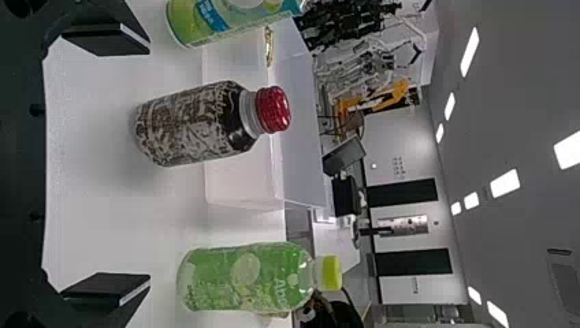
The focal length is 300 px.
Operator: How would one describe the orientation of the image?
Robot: The image appears rotated sideways, with the ceiling on the right side of the frame.
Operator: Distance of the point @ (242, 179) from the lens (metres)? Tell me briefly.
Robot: I'd say 0.3m.
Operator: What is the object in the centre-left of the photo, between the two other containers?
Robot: It is a dark patterned bottle with a red cap.
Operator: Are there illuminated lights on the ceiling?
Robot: Yes, several bright light panels are visible on the ceiling.
